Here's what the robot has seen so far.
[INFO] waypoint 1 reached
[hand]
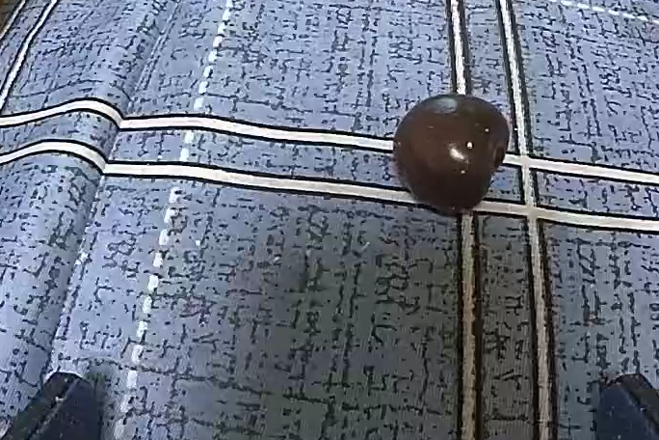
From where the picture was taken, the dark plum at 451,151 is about 12.4 centimeters away.
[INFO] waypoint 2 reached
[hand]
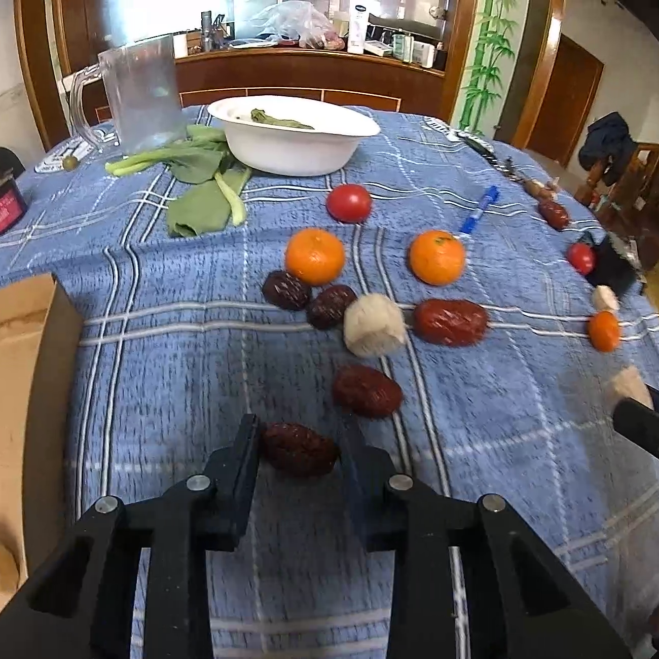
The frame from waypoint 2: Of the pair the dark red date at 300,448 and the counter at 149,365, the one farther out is the counter.
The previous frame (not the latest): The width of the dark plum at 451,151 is 2.4 centimeters.
